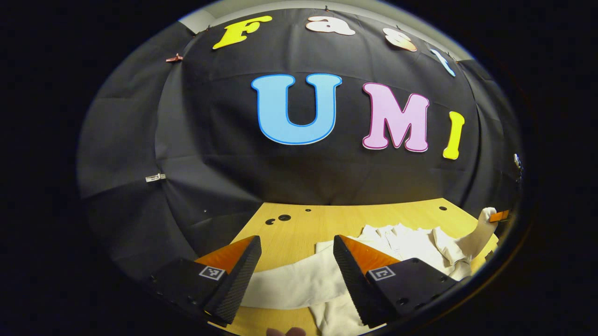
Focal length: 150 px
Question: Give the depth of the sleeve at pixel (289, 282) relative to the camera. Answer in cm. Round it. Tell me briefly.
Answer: The distance from the camera to the sleeve at pixel (289, 282) is 27 centimetres.

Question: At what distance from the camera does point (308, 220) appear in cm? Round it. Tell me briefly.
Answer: From the lens, point (308, 220) is about 59 centimetres away.

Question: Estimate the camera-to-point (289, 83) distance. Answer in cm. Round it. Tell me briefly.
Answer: Point (289, 83) has a depth from the camera of 47 centimetres.

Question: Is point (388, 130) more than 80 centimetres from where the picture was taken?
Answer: No

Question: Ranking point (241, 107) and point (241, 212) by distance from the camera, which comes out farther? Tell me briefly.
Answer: As for point (241, 107) and point (241, 212), the farther away is point (241, 212).

